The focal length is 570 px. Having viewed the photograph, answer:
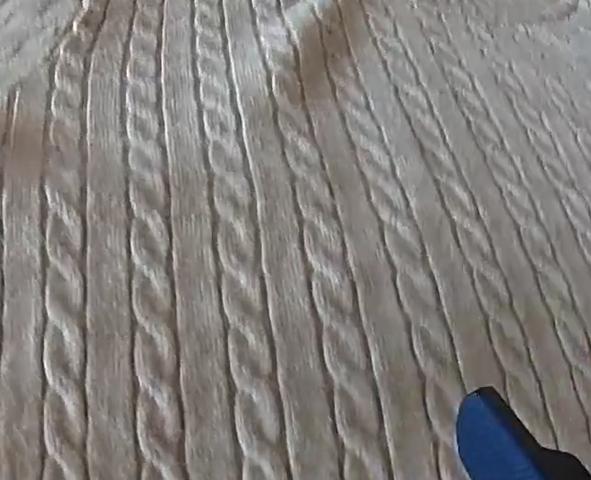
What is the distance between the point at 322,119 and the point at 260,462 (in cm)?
13.3

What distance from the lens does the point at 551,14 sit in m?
0.307

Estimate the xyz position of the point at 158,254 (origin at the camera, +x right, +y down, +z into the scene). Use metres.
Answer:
(-0.041, 0.004, 0.168)

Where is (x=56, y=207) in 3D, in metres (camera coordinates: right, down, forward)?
(-0.076, -0.010, 0.168)

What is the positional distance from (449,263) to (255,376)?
7.6 cm

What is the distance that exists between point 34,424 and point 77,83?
0.142 m

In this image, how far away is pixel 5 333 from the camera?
0.473 feet

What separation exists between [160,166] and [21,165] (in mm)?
49

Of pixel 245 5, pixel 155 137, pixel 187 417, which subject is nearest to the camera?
pixel 187 417

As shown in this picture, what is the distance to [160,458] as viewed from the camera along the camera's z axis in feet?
0.440

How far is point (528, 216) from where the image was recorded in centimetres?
20.2

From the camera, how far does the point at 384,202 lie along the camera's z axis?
194mm

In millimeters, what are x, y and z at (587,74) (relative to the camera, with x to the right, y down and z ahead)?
(163, -89, 272)

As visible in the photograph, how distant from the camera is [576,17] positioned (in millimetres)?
311

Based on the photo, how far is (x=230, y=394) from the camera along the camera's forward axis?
0.148 meters

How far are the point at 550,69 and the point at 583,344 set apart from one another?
0.527 feet

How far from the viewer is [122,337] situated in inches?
5.92

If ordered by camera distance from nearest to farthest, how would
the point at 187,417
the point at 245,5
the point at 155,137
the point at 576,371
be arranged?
the point at 187,417
the point at 576,371
the point at 155,137
the point at 245,5

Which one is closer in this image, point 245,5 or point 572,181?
point 572,181

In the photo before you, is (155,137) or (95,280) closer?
(95,280)

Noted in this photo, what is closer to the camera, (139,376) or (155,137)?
(139,376)

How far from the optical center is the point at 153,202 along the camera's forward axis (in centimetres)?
17.6

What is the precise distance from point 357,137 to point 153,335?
0.111m
